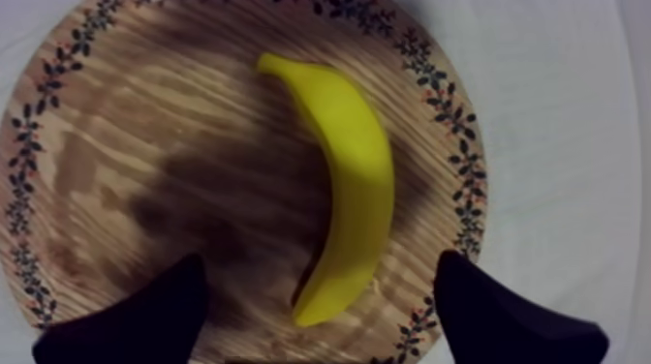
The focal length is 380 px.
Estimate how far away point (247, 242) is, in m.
0.199
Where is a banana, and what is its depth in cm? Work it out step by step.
Position in the image: (354, 173)
Endpoints: (317, 64), (352, 303)
Size in pixels = √((352 - 317)² + (303 - 64)²) = 242 px
Physical size ≈ 12.2 cm
Depth = focal length · physical size / size in pixels = 380 · 12.2 / 242 = 19.2 cm
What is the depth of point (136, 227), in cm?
18.2
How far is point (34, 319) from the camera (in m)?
0.164
